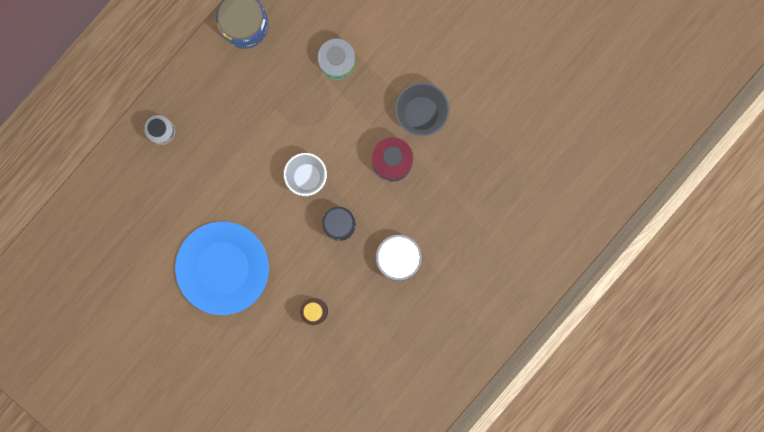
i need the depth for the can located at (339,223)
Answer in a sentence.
In camera coordinates, the can located at (339,223) has a depth of 424 cm.

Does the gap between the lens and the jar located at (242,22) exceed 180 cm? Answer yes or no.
yes

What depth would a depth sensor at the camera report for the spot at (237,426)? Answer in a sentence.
The camera sees the spot at (237,426) at a depth of 437 cm.

